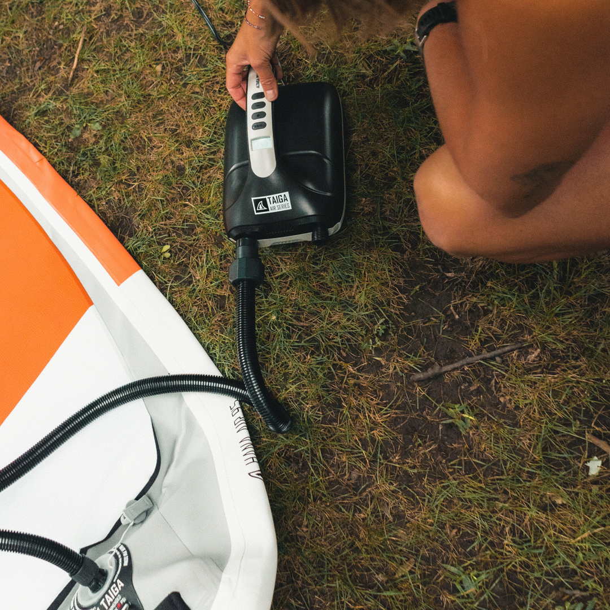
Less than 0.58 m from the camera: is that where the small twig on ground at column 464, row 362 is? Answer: No.
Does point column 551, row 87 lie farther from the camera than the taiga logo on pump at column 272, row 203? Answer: No.
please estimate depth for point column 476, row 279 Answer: Roughly 95.7 cm.
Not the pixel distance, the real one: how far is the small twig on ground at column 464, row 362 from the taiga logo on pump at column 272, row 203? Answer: Roughly 39.1 cm.
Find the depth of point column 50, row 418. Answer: Roughly 95.5 cm.
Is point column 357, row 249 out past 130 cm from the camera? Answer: No.
